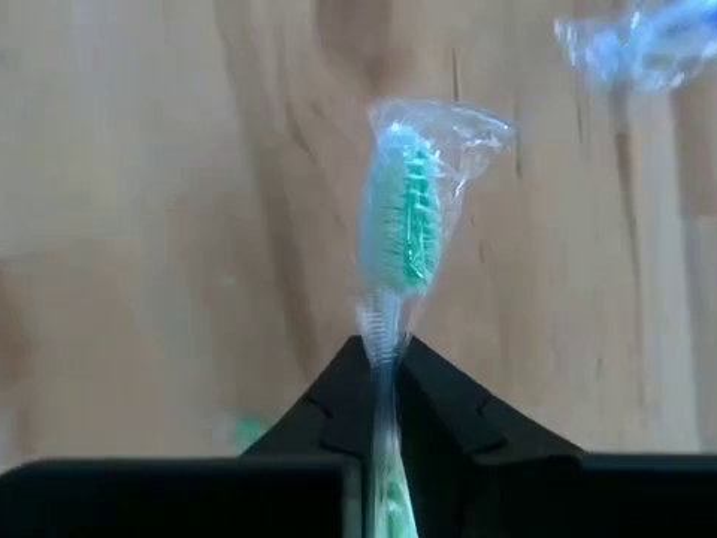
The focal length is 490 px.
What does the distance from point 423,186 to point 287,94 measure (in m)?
0.036

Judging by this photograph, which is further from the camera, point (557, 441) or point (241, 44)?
point (241, 44)

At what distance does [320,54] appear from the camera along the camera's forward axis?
0.340ft

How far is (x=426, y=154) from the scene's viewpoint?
10.5 centimetres

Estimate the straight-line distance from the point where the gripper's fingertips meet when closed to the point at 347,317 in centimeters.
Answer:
1.2

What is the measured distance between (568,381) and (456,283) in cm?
3.5

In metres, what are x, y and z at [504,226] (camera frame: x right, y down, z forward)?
(0.032, -0.009, 0.108)

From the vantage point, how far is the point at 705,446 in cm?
11.4

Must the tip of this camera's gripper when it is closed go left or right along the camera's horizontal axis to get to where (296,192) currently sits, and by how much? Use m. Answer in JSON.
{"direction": "left", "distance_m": 0.021}

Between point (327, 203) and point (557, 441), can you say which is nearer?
point (557, 441)

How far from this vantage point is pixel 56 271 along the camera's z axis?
112 millimetres

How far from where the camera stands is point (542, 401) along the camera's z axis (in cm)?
11.3

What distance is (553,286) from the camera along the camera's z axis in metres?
0.109

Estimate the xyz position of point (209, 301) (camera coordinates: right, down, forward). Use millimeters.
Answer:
(-35, 8, 112)

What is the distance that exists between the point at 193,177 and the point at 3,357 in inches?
2.64

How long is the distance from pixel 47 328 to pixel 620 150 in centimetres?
13.8

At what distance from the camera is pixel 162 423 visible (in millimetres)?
117

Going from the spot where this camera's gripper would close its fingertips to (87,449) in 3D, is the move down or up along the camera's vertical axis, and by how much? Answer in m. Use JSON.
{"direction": "down", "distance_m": 0.027}

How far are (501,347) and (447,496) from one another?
5.3cm

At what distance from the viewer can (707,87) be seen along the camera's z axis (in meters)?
0.102

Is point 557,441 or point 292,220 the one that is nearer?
point 557,441

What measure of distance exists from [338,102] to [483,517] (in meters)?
0.084

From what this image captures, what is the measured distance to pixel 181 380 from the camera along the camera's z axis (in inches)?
4.54

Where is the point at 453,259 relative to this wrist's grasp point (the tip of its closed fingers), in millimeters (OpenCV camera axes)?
(14, -20, 0)

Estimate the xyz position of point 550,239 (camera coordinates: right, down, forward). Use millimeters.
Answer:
(42, -6, 108)
